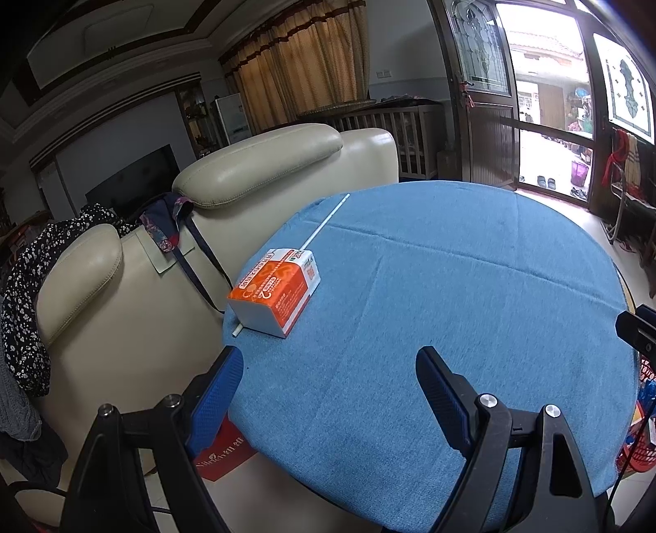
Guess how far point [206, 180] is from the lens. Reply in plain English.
Point [206, 180] lies at roughly 19.6 in from the camera.
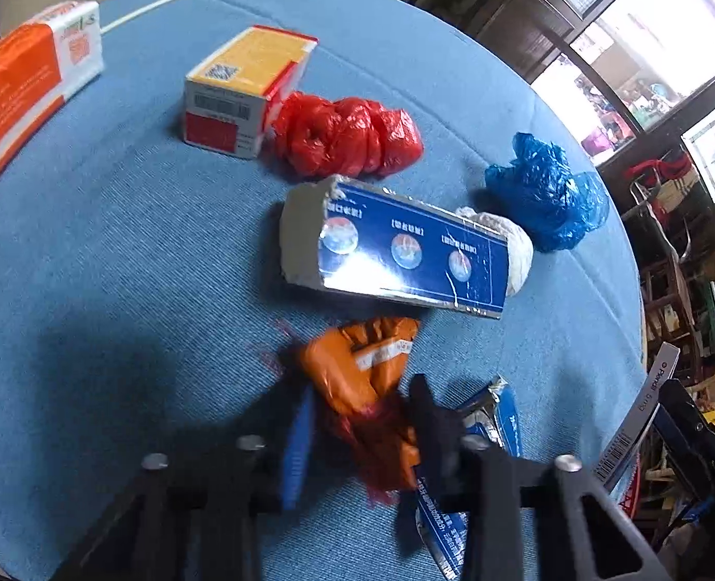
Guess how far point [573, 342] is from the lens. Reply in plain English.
Point [573, 342] lies at roughly 8.3 in from the camera.
